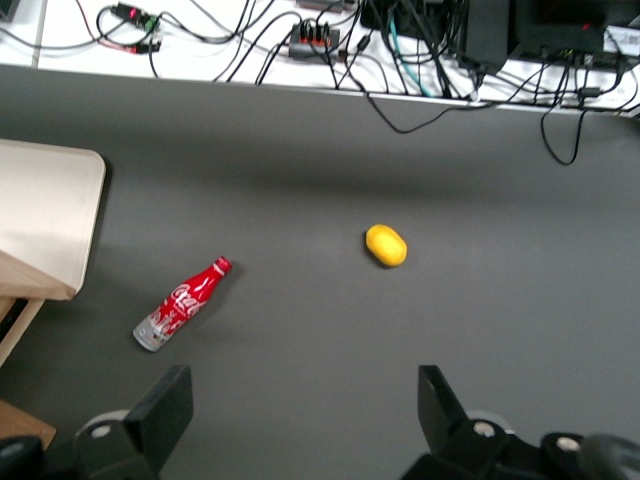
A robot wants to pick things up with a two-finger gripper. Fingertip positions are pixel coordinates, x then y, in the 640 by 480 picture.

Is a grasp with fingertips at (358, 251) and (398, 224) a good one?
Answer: Yes

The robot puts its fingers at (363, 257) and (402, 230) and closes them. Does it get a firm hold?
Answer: Yes

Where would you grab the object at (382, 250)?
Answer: [[371, 260], [398, 231]]

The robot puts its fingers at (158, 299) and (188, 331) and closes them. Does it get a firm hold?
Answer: Yes

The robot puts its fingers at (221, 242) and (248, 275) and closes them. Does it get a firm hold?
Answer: No

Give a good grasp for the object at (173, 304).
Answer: [[174, 287], [202, 316]]

